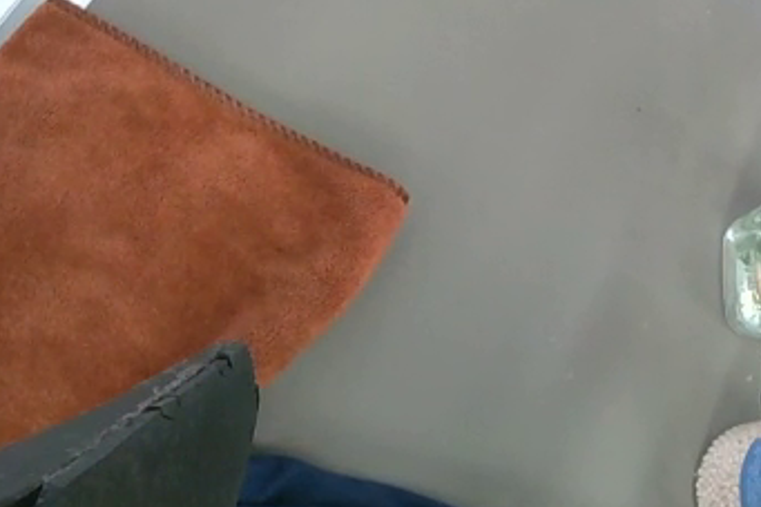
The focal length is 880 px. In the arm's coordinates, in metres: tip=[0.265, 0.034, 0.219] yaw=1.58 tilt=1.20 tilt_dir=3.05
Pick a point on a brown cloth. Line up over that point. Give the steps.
Brown cloth: at (94, 222)
Going straight down, the gripper lands at: (382, 456)
Gap right in the picture ≈ -0.113 m
Gap up in the picture ≈ 0.082 m
Picture right, in the arm's axes = (cos(yaw), sin(yaw)) = (cos(1.58), sin(1.58)) = (-0.009, 1.000)
Picture up, in the arm's axes = (-sin(yaw), cos(yaw)) = (-1.000, -0.009)
Move = gap right · picture right + gap up · picture up = -0.113 · (-0.009, 1.000) + 0.082 · (-1.000, -0.009) = (-0.081, -0.114) m
Target = tip + move = (0.265, 0.034) + (-0.081, -0.114) = (0.184, -0.080) m
Distance to move = √((-0.081)² + (-0.114)²) = 0.140 m
Lined up before the move (within 0.02 m)? 0.140 ≥ 0.02, so no
